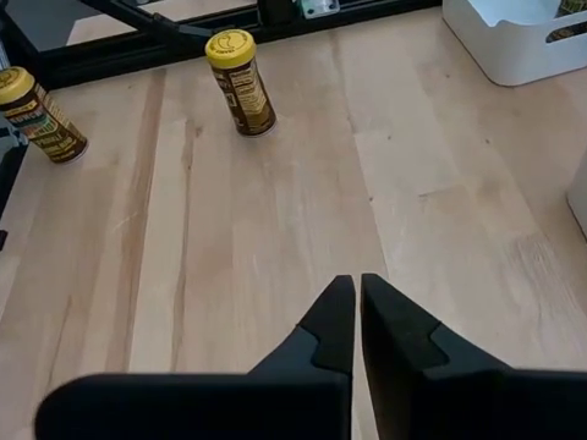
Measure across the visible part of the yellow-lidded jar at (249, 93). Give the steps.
Physical span ≈ 11.2 cm
Opposite edges: (223, 32), (265, 131)
Span in the image = √((265 − 223)² + (131 − 32)²) = 108 px
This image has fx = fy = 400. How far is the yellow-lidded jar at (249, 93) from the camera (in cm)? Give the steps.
Distance = focal length × physical span / span in the image = 400 × 11.2 / 108 = 41.5 cm
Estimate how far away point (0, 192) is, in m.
0.476
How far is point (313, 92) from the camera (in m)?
0.492
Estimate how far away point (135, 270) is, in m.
0.388
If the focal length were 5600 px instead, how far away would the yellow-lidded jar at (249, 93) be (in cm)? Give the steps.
Distance = focal length × physical span / span in the image = 5600 × 11.2 / 108 = 580.7 cm
